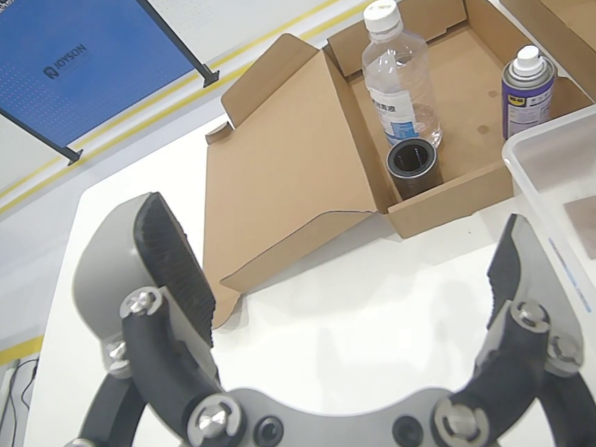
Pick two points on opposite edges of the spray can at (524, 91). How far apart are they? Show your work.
Real size ≈ 4.3 cm
Edges: (502, 91), (551, 93)
Apparent size = sqrt((551 - 502)^2 + (93 - 91)^2) = 49 px
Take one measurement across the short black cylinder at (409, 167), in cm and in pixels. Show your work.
Real size ≈ 4.9 cm
Edges: (390, 176), (437, 155)
Apparent size = sqrt((437 - 390)^2 + (176 - 155)^2) = 51 px
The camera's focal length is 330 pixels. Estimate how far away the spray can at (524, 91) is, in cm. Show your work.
Distance = focal length * real size / apparent size = 330 * 4.3 / 49 = 29.0 cm
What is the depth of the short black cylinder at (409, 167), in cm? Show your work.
Distance = focal length * real size / apparent size = 330 * 4.9 / 51 = 31.7 cm
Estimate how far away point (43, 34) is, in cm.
208.7
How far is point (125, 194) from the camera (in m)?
0.639
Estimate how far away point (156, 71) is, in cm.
247.1
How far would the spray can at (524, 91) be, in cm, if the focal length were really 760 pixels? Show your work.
Distance = focal length * real size / apparent size = 760 * 4.3 / 49 = 66.7 cm
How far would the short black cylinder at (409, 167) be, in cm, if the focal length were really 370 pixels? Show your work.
Distance = focal length * real size / apparent size = 370 * 4.9 / 51 = 35.5 cm
